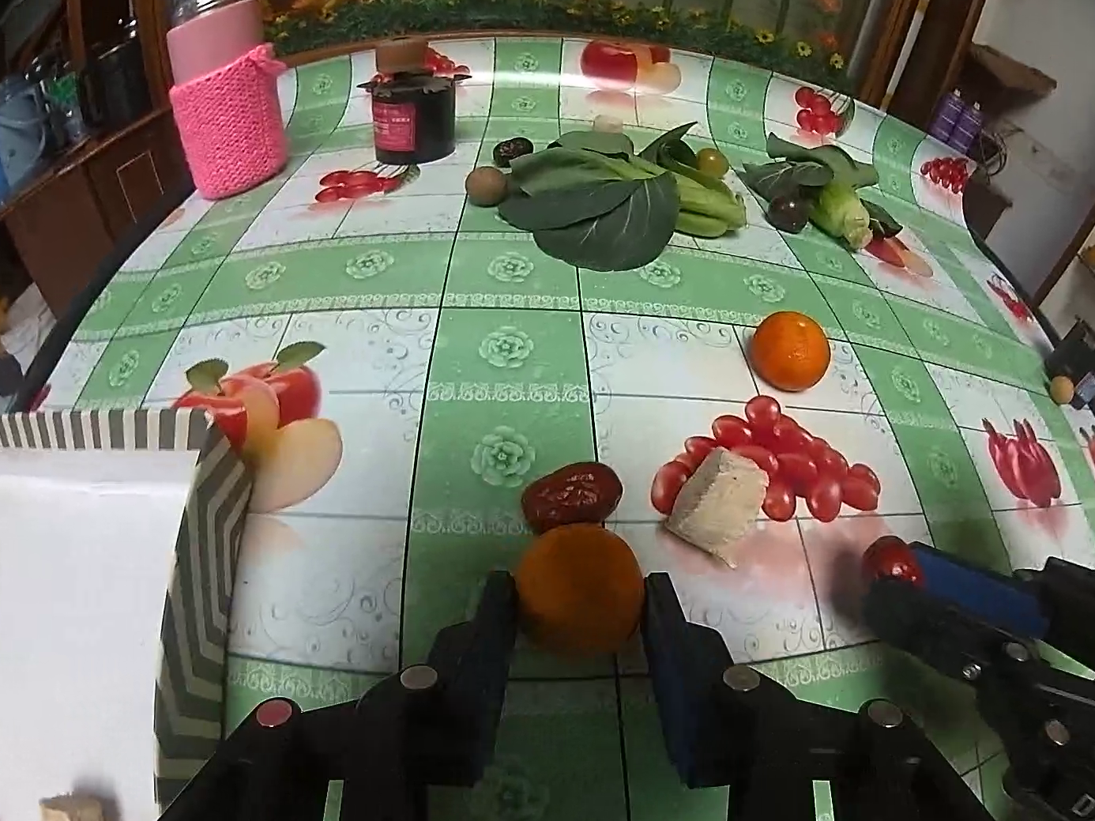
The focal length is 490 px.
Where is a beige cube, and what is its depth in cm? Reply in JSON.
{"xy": [715, 499], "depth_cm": 12.8}
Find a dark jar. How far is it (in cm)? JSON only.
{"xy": [415, 119], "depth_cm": 23.6}
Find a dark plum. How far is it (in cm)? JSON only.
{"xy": [788, 212], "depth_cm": 26.0}
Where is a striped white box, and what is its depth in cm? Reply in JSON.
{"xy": [204, 526], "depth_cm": 9.9}
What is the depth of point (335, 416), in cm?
15.5
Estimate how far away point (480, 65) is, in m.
0.31
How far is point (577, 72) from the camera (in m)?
0.32
